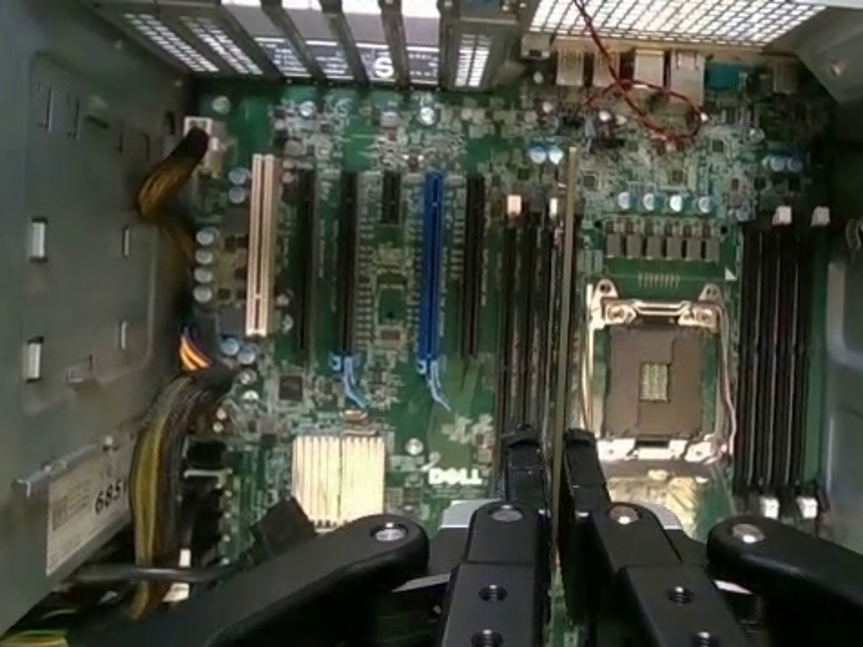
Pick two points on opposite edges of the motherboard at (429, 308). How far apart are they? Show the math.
Physical size ≈ 27.4 cm
Opposite edges: (192, 321), (745, 292)
Size in the image = √((745 − 192)² + (321 − 292)²) = 554 px
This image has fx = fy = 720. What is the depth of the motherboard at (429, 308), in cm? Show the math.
Depth = focal length × physical size / size in the image = 720 × 27.4 / 554 = 35.6 cm
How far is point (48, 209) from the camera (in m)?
0.23
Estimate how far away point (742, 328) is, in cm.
36.6
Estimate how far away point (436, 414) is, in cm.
35.7
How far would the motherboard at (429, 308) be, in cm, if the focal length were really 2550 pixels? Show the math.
Depth = focal length × physical size / size in the image = 2550 × 27.4 / 554 = 126.1 cm
